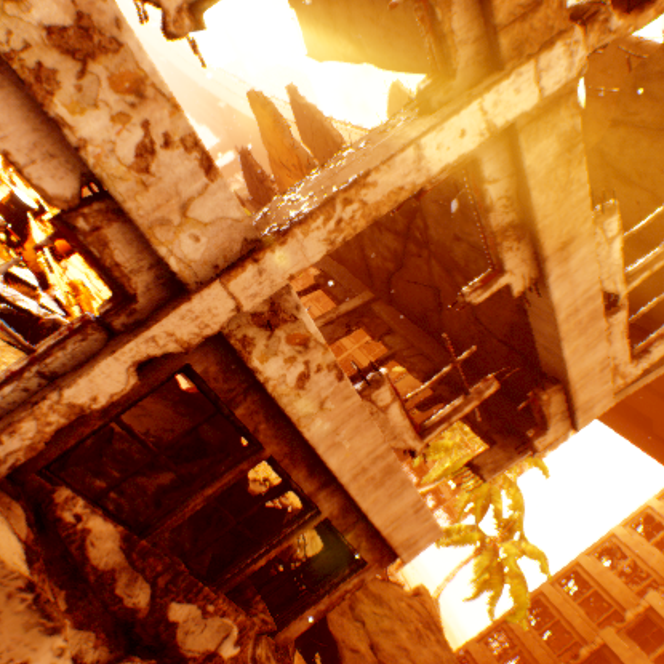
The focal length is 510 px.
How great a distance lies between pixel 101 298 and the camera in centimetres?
1244

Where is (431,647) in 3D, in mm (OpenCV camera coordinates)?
(1833, 5984, 10072)

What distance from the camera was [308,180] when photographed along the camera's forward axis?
13.9ft

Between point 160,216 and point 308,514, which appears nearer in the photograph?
point 160,216

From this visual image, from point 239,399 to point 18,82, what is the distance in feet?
9.57

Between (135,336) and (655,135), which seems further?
(655,135)

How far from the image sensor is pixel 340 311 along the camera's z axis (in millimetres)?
11528

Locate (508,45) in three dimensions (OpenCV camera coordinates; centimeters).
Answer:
(134, -221, 402)

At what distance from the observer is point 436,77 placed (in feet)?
13.3

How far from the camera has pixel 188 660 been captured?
425cm

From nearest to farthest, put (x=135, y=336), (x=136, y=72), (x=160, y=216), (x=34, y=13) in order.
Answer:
(x=34, y=13), (x=136, y=72), (x=160, y=216), (x=135, y=336)

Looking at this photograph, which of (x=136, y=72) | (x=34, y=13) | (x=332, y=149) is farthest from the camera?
(x=332, y=149)

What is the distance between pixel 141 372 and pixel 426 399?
6.28 meters

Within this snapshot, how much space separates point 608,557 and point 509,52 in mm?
38184

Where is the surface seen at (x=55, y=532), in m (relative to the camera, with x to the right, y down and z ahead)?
(-2.37, 1.70, 4.21)

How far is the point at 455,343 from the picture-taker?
936 centimetres

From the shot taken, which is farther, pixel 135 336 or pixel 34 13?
pixel 135 336

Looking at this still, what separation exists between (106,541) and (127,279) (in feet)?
7.70

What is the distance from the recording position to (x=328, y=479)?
226 inches

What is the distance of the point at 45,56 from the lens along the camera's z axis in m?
2.70

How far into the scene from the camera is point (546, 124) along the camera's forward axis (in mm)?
4569

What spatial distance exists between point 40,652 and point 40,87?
10.2ft

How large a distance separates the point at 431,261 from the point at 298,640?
688 cm
